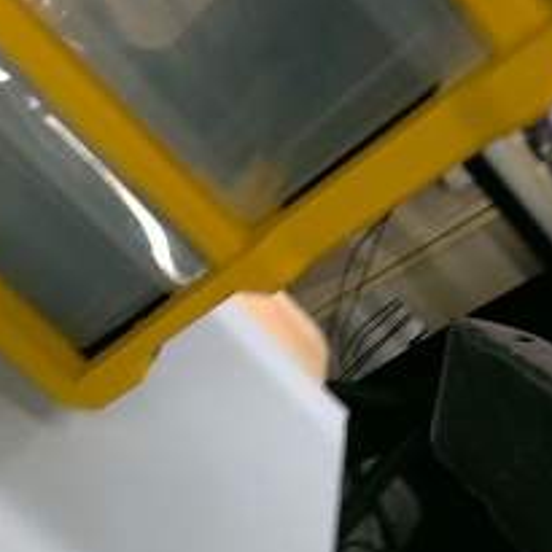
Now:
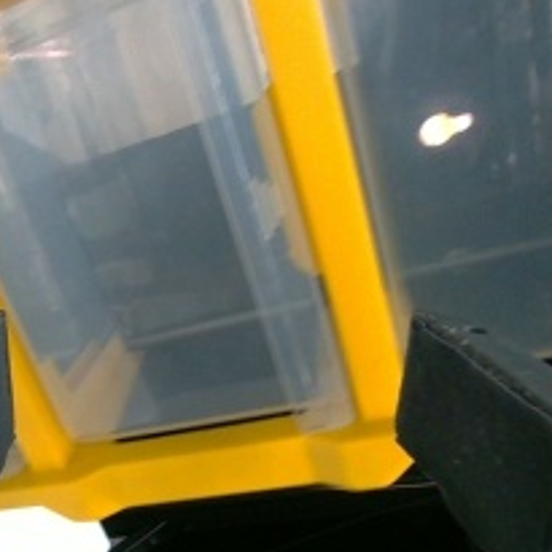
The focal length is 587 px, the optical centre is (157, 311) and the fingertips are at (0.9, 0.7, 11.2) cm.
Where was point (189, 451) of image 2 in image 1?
[344, 174]
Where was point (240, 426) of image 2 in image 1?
[389, 130]
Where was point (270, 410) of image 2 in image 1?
[409, 98]
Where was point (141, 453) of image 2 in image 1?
[305, 201]
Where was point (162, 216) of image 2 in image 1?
out of view
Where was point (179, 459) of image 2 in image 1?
[340, 184]
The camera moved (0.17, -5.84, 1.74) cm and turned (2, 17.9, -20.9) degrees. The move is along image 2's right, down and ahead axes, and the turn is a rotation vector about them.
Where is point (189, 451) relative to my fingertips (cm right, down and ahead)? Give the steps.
Match in image 1: (344, 174)
Lens distortion: small
With the camera's turn undone = (344, 174) rotated by (-2, -17.9, 20.9) degrees = (188, 241)
Shift in y = 241 - 451 = -210 px
Pixels from centre = 241 - 311 = -70 px
Depth = (focal length * move down - pixels from centre * move ahead) / shift = (587 * (-5.84) - (-70) * 1.74) / (-210) = (-3428.08 - (-121.8)) / (-210) = -3306.28 / (-210) = 15.7 cm
Right of the camera = (x - centre x) * depth / focal length = (189 - 157) * 15.7 / 587 = 0.9 cm
Down from the camera = (y - centre y) * depth / focal length = (451 - 311) * 15.7 / 587 = 3.7 cm
Offset = (right, down, depth) - fingertips = (0.9, 3.7, 15.7) - (0.9, 0.7, 11.2) = (0.0, 3.0, 4.5) cm
Between the fingers? no
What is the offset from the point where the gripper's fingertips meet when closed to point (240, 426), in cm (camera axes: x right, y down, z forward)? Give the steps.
Match in image 1: (389, 130)
Lens distortion: small
With the camera's turn undone = (389, 130) rotated by (-2, -17.9, 20.9) degrees = (238, 220)
Shift in y = 220 - 426 = -206 px
Pixels from centre = 220 - 311 = -91 px
Depth = (focal length * move down - pixels from centre * move ahead) / shift = (587 * (-5.84) - (-91) * 1.74) / (-206) = (-3428.08 - (-158.34)) / (-206) = -3269.74 / (-206) = 15.9 cm
Right of the camera = (x - centre x) * depth / focal length = (240 - 157) * 15.9 / 587 = 2.2 cm
Down from the camera = (y - centre y) * depth / focal length = (426 - 311) * 15.9 / 587 = 3.1 cm
Offset = (right, down, depth) - fingertips = (2.2, 3.1, 15.9) - (0.9, 0.7, 11.2) = (1.3, 2.4, 4.7) cm
Between the fingers? no
